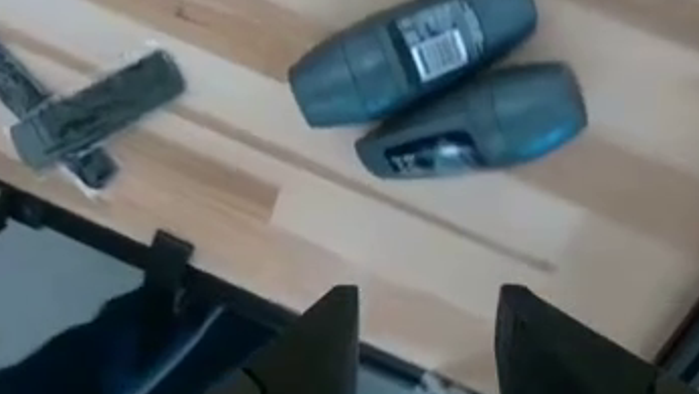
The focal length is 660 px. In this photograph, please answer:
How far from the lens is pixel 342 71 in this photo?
0.298 meters

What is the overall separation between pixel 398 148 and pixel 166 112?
141 millimetres

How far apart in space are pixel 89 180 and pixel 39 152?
0.034 meters

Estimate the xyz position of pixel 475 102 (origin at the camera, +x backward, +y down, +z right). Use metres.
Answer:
(-0.288, -0.042, 0.056)

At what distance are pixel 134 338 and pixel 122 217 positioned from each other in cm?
9.6

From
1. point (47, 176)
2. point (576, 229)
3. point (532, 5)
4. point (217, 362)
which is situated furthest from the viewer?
point (217, 362)

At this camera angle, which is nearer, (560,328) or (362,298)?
(560,328)

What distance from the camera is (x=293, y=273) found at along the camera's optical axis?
0.396 metres

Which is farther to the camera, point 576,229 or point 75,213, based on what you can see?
point 75,213

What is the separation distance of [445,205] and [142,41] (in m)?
0.185

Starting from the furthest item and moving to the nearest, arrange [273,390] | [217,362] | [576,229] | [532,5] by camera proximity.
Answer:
[217,362] → [576,229] → [532,5] → [273,390]

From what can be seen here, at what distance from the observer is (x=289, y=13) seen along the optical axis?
0.327 metres

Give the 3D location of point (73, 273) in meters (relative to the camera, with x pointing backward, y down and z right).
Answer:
(-0.449, 0.052, -0.187)

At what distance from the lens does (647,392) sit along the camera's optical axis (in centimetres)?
6.8

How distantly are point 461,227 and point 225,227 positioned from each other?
0.142 meters

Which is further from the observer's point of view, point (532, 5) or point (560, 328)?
point (532, 5)

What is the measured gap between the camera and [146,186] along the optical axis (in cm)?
39.9

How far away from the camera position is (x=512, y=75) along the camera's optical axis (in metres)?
0.286

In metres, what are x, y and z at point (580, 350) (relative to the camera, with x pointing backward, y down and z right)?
(-0.079, 0.019, 0.028)

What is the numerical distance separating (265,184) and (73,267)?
16.6 centimetres

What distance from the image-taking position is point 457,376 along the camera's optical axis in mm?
395

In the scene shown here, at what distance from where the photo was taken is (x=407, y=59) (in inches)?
11.42

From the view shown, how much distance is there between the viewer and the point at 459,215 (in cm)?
34.8
